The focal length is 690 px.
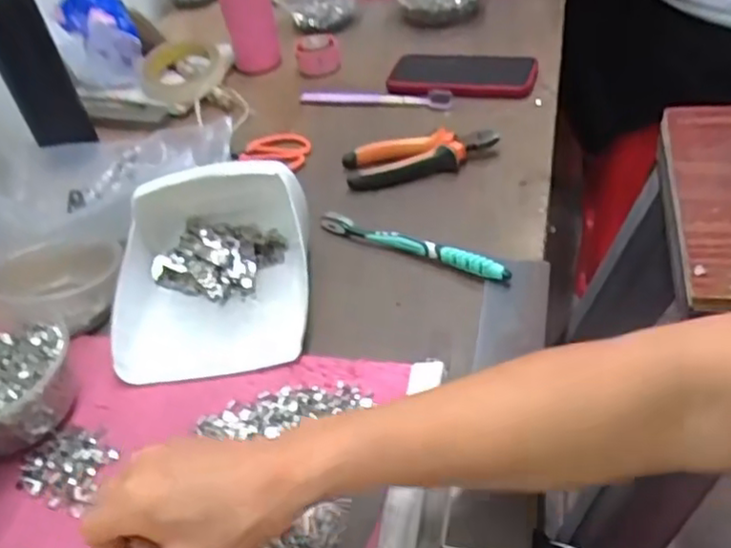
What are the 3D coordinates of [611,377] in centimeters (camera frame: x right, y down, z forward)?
(12.2, 5.2, 34.3)

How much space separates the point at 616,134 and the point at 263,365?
109.2 centimetres

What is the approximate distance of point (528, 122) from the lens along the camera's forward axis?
735 mm

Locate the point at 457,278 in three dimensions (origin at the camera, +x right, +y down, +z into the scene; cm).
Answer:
(7.6, 0.4, 56.8)

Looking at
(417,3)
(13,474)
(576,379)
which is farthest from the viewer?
(417,3)

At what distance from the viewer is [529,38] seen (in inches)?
37.58

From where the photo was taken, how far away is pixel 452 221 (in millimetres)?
618

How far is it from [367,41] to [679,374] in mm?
729

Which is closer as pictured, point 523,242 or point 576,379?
point 576,379

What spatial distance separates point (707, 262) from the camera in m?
0.59

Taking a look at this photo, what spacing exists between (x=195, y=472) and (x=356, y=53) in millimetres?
706

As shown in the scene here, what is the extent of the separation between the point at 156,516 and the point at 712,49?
3.997 ft

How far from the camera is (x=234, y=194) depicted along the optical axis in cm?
59.3

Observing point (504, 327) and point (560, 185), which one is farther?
point (560, 185)

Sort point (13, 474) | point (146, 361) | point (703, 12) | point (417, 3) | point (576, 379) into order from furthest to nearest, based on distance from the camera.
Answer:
point (703, 12), point (417, 3), point (146, 361), point (13, 474), point (576, 379)

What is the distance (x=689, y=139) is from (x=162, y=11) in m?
0.85

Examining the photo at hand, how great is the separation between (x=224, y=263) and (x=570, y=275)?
1.10 metres

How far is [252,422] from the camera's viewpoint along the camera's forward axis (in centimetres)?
46.8

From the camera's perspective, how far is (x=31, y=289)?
0.60m

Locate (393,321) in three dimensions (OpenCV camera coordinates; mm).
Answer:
(23, 38, 550)

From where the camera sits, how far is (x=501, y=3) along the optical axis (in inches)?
36.82

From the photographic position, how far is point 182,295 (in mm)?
584
